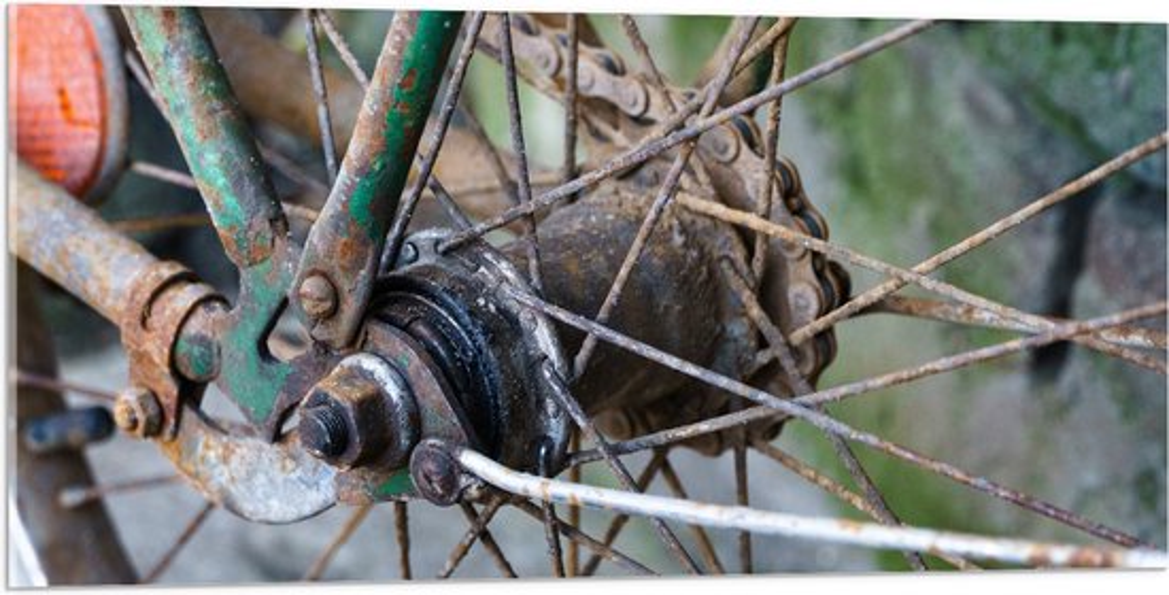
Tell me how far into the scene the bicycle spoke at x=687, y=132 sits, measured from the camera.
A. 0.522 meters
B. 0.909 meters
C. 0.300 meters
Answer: A.
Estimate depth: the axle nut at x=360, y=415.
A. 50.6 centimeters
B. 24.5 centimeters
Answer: A.
